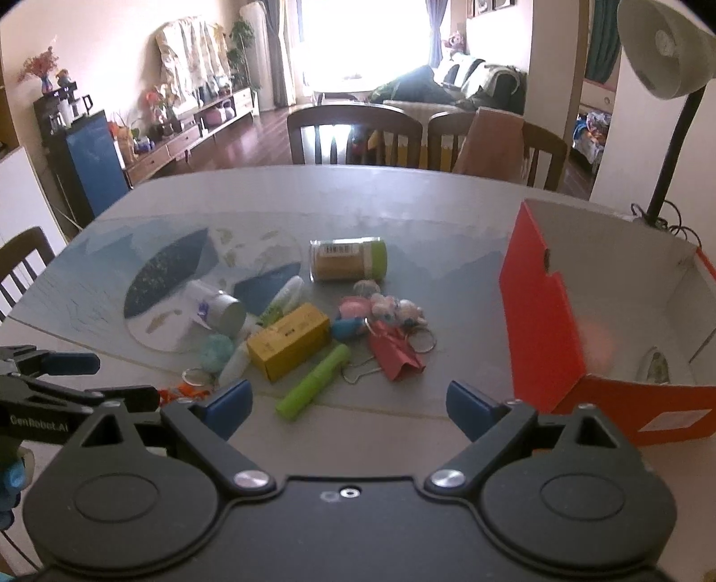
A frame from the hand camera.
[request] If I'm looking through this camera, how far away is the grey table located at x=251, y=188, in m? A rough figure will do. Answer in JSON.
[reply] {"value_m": 0.54}
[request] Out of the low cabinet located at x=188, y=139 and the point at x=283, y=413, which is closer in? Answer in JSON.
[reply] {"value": "point at x=283, y=413"}
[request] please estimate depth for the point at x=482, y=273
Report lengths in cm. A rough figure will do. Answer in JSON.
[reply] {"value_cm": 36}
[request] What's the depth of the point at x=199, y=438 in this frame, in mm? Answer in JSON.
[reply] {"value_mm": 68}
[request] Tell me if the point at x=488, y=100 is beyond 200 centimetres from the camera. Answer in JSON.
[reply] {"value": false}
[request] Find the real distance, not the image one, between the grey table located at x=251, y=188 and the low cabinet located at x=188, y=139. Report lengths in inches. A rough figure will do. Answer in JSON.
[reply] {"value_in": 113}
